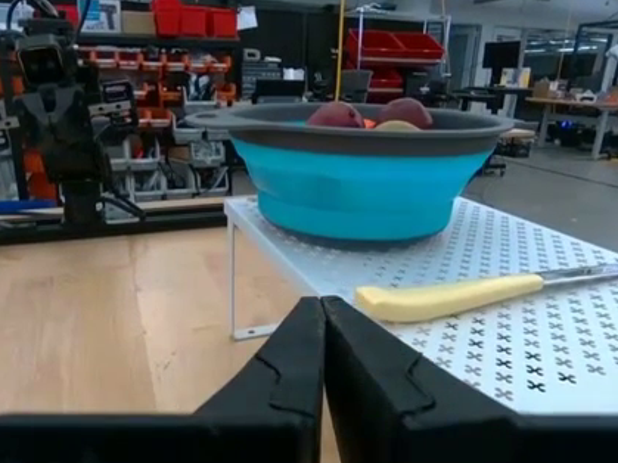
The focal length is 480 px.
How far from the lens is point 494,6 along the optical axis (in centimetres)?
524.3

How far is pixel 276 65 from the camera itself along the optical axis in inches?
152.66

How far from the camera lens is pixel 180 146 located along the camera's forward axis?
229.4 centimetres

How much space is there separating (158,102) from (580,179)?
3.862 m

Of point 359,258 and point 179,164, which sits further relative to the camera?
point 179,164

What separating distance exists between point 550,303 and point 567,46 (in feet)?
19.799

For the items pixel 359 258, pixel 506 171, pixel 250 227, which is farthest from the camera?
pixel 506 171

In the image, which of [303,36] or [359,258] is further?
[303,36]

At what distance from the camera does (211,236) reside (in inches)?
28.83

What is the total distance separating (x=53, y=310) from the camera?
1.617ft

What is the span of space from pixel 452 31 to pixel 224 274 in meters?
5.394

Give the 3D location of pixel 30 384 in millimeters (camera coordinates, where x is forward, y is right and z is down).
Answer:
(377, -232, 127)

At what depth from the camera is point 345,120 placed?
345 mm

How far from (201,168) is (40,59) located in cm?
183.7

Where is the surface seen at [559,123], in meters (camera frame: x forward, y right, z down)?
(5.310, 2.669, -1.162)

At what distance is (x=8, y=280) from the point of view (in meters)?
0.551

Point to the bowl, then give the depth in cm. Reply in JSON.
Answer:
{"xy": [366, 188], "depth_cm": 28.0}

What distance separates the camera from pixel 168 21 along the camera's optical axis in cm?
208.4
